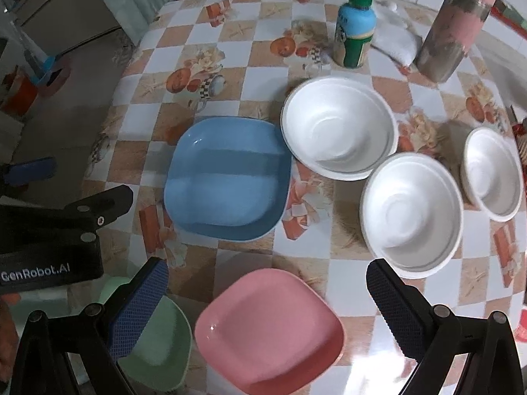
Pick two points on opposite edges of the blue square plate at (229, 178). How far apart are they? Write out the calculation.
Actual span ≈ 14.0 cm
Edges: (217, 238), (239, 116)
Span in the image = √((239 - 217)² + (238 - 116)²) = 124 px
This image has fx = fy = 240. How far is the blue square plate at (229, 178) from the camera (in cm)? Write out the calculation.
Depth = focal length × actual span / span in the image = 240 × 14.0 / 124 = 27.1 cm
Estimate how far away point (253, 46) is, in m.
0.33
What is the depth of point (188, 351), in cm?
20.5
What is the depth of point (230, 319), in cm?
23.6
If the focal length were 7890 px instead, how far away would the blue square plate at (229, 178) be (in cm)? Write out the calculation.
Depth = focal length × actual span / span in the image = 7890 × 14.0 / 124 = 890.8 cm
